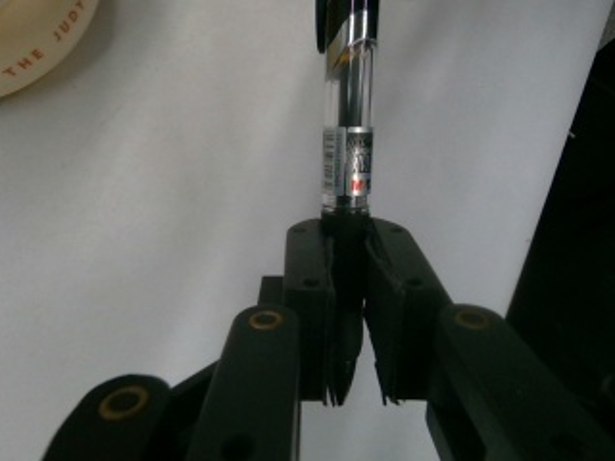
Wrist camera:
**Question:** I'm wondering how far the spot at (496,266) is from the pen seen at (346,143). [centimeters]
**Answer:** around 11.6 centimeters

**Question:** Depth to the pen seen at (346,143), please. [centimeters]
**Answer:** around 8.1 centimeters

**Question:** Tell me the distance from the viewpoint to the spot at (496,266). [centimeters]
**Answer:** around 16.9 centimeters

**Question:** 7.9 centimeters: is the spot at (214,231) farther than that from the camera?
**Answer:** yes

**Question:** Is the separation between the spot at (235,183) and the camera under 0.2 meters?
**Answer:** yes

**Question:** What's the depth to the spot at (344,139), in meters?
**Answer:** around 0.081 meters

